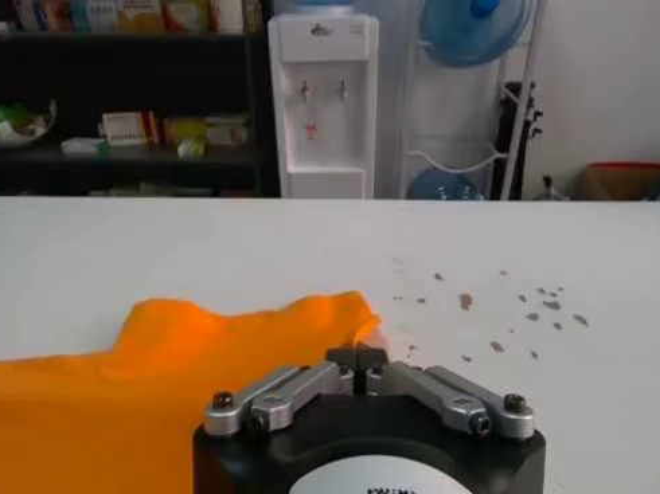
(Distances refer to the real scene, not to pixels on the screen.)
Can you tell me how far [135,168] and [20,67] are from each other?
500 mm

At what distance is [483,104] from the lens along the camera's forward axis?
62.79 inches

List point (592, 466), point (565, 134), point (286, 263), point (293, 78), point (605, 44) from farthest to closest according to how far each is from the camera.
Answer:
point (565, 134)
point (605, 44)
point (293, 78)
point (286, 263)
point (592, 466)

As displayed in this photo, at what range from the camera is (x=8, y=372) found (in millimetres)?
245

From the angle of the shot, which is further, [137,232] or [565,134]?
[565,134]

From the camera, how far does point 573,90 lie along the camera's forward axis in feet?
5.079

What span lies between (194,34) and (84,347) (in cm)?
126.9

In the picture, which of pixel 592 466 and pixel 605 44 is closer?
pixel 592 466

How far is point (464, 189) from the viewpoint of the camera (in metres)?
1.483

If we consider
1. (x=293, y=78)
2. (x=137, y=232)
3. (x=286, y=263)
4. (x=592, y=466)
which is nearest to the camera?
(x=592, y=466)

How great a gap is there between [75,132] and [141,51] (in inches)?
16.90

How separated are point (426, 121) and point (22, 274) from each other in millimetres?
1519

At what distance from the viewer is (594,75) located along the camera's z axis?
152.0 centimetres

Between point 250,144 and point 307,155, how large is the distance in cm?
30.9

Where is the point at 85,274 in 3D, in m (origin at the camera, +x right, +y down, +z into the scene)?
(-0.183, 0.021, 0.332)

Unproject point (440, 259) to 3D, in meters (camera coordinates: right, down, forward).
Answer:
(0.085, 0.010, 0.342)

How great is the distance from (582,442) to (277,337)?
16.9 cm

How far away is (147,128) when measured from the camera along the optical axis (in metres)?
1.595

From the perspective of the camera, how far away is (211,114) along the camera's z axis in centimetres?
160.5

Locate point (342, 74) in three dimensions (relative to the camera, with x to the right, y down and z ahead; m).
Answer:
(0.033, -0.472, 1.223)

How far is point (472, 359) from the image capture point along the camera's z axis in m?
0.254

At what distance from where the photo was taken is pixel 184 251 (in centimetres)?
35.7

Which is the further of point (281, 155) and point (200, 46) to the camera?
point (200, 46)
